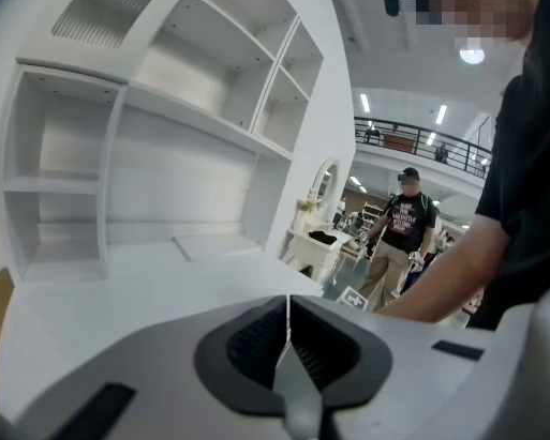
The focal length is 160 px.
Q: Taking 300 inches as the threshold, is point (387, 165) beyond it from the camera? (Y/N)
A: N
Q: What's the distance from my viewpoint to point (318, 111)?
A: 119.3 centimeters
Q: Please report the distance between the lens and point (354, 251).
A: 163.5 centimeters
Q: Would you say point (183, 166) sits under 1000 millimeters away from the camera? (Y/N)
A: Y
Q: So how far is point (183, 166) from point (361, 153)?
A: 454.6 centimeters
